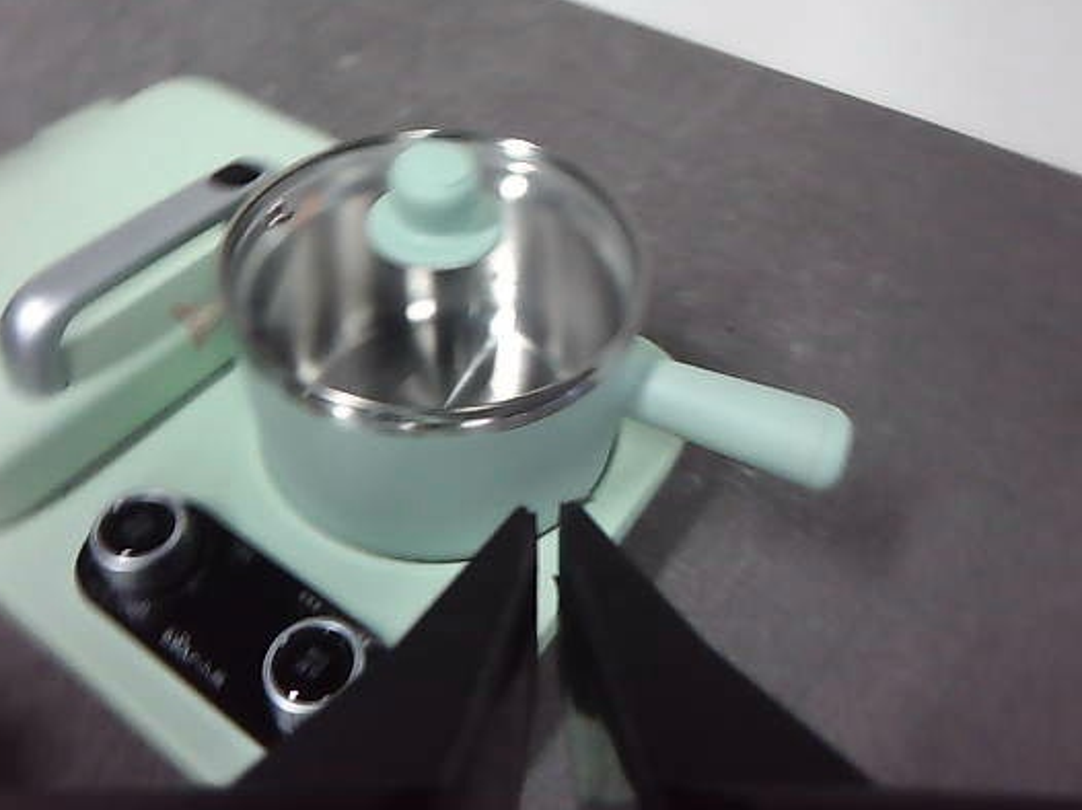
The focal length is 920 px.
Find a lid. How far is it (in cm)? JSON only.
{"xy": [400, 317], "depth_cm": 38.9}
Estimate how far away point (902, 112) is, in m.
0.72
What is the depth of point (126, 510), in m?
0.34
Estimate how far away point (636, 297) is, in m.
0.34
